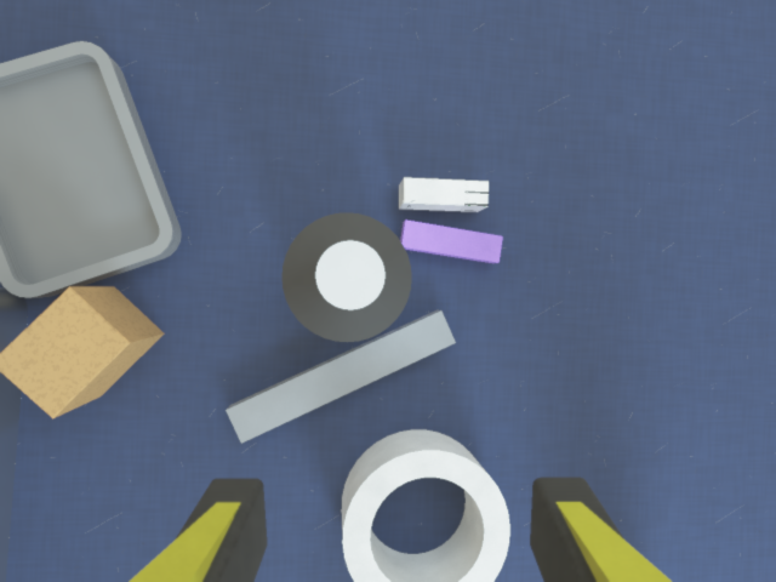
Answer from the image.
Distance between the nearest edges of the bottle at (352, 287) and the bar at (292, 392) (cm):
1.5
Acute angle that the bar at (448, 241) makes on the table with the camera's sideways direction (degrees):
9
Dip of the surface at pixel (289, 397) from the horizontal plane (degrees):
0
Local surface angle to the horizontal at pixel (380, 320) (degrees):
55
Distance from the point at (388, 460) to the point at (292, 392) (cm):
8.1
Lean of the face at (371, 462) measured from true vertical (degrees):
0
